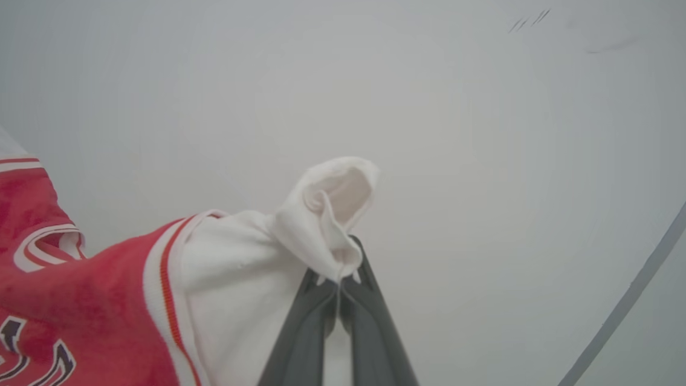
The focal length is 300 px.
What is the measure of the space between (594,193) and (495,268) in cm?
16.5

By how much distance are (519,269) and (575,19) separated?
33.8cm

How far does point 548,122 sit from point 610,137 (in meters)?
0.084

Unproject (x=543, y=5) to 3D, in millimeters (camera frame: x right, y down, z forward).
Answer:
(252, -236, 378)

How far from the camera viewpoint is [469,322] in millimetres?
463

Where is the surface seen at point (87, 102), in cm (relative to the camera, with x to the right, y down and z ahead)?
(-38.8, -13.8, 43.5)

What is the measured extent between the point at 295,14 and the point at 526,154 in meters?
0.362

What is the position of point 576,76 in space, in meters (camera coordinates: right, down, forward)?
(0.299, -0.149, 0.389)

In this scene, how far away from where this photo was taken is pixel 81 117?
0.438 meters

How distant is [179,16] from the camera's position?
0.408 metres

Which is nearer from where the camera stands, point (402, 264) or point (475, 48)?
point (475, 48)

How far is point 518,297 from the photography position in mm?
452

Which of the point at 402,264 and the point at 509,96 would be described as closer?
the point at 509,96

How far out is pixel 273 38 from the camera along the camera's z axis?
40.8 cm

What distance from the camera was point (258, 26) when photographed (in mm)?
406

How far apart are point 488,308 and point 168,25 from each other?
0.623 m

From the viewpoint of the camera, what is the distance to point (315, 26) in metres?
0.401

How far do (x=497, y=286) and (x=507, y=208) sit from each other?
0.118 metres

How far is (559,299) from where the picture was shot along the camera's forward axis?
450mm

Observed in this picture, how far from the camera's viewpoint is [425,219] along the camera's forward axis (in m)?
0.439
